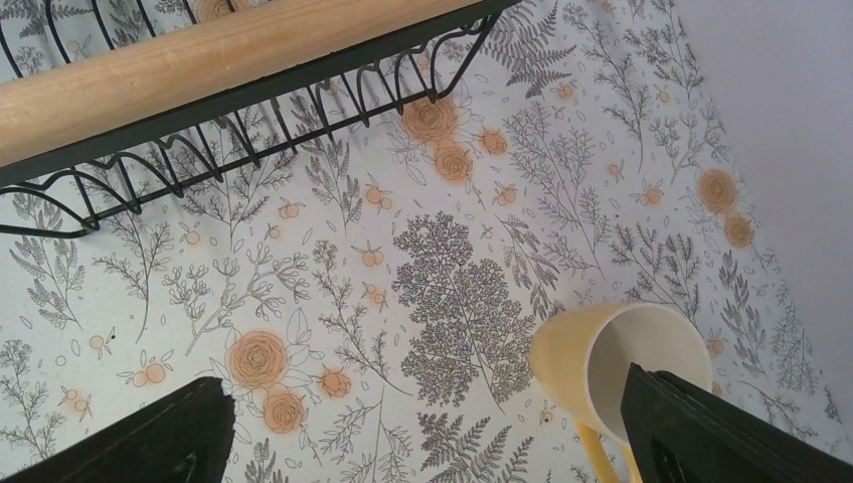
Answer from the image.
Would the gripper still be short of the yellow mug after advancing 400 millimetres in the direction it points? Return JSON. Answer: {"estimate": false}
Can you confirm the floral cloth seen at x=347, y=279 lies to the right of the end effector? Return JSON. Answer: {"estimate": false}
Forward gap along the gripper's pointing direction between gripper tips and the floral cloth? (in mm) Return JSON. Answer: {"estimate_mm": 202}
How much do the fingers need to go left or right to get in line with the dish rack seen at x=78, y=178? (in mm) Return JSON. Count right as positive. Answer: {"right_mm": -227}
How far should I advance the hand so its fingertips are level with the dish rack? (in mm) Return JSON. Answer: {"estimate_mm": 184}
